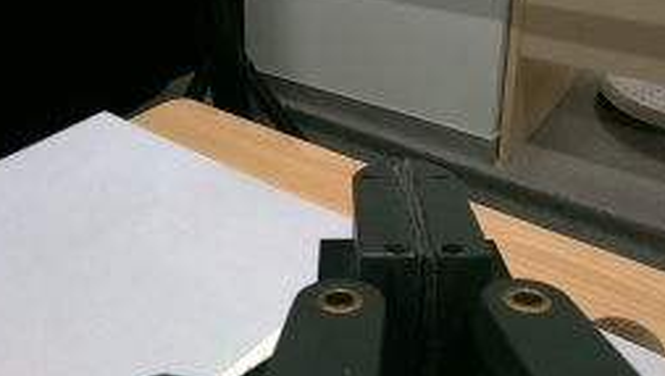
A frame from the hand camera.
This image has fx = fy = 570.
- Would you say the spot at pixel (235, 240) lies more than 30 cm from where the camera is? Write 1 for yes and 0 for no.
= 1
